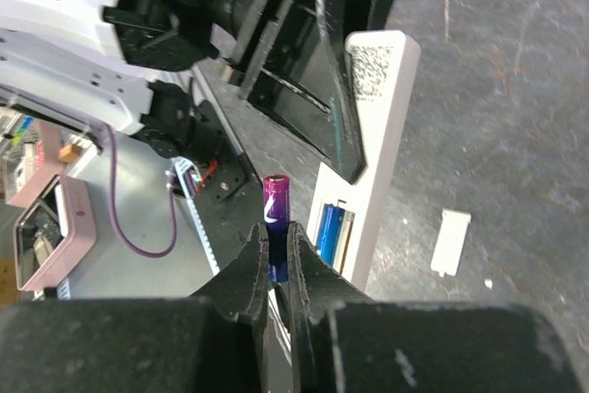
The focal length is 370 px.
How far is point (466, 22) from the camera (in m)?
0.425
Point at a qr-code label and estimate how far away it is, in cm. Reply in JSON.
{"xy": [370, 58], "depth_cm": 18.6}
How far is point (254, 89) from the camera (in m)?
0.214
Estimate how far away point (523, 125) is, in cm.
36.2
